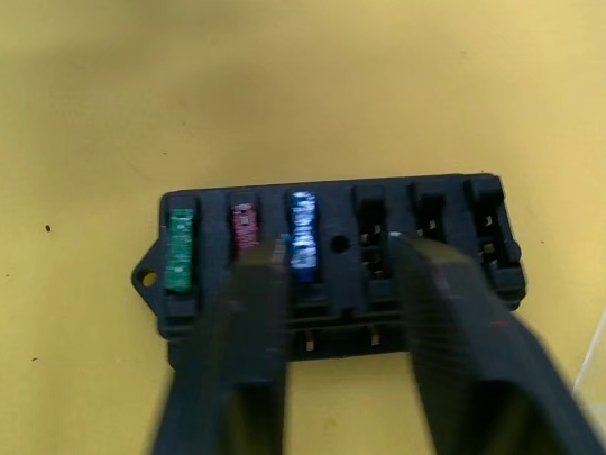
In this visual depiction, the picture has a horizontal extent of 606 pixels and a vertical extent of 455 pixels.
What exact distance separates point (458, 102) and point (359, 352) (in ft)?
0.334

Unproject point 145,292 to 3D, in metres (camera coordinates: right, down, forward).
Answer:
(-0.042, 0.017, 0.119)

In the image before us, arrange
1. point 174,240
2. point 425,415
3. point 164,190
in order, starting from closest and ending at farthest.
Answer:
point 425,415, point 174,240, point 164,190

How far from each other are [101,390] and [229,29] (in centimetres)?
12.8

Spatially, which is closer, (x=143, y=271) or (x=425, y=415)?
(x=425, y=415)

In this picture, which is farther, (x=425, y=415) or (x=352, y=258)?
(x=352, y=258)

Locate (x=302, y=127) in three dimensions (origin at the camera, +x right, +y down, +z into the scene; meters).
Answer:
(0.000, -0.034, 0.152)

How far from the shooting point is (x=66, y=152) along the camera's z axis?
140 millimetres

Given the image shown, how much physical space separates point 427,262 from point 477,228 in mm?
47

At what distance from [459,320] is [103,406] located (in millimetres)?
96

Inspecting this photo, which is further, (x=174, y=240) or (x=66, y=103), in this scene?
(x=66, y=103)

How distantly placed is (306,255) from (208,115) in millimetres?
69

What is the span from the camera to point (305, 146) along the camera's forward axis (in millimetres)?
150

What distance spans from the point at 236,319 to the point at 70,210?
92 millimetres

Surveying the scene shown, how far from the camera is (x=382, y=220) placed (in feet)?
0.388

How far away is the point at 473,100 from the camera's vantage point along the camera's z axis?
0.163m

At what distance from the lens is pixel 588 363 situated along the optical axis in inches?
5.19

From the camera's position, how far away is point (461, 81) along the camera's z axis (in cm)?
16.6

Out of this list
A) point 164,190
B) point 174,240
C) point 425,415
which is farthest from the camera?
point 164,190

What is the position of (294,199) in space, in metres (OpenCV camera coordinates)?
(-0.002, -0.007, 0.115)

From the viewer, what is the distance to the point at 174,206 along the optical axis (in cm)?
11.3

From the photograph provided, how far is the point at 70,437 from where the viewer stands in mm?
114

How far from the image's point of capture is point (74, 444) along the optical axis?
0.373 ft
